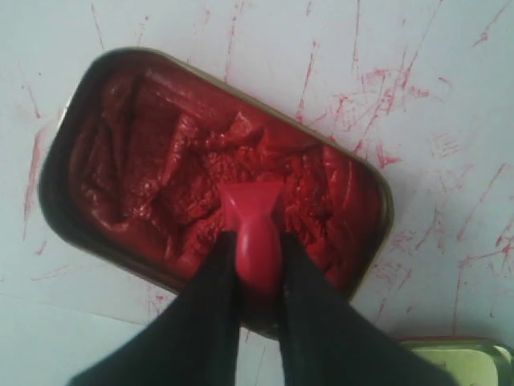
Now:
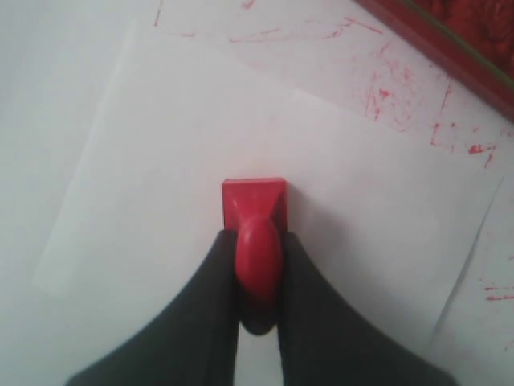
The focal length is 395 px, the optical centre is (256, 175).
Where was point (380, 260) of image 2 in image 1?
out of view
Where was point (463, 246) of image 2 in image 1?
out of view
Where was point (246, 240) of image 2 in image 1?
moved
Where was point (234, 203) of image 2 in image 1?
moved
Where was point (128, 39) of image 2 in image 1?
out of view
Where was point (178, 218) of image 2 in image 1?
out of view
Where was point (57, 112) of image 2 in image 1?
out of view
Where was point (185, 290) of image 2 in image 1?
on the gripper
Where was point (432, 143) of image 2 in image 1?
hidden
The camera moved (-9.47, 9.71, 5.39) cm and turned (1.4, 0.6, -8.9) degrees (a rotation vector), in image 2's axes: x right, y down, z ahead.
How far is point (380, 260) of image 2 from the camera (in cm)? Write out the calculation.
In image 1: out of view, so can't triangulate
Estimated depth ≈ 13.6 cm
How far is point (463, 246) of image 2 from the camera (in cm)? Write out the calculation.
In image 1: out of view, so can't triangulate
Estimated depth ≈ 13.5 cm
